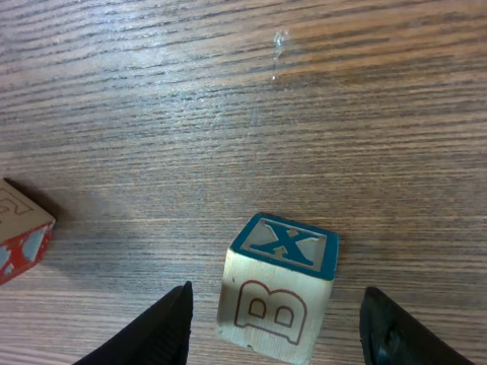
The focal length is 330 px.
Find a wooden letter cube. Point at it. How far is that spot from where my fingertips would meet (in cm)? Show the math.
Where the fingertips would meet: at (276, 302), depth ~ 9.5 cm
Wooden letter cube: at (283, 251), depth ~ 9.3 cm
Ahead = object depth - fingertip depth = 9.3 - 9.5 = -0.2 cm
Right of the fingertips ~ 0.2 cm
Down from the fingertips ~ -1.5 cm
Distance = sqrt(ahead**2 + right**2 + down**2) = sqrt((-0.2)**2 + 0.2**2 + (-1.5)**2) = 1.5 cm
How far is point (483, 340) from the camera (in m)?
0.109
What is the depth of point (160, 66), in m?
0.109
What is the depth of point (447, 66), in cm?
9.0
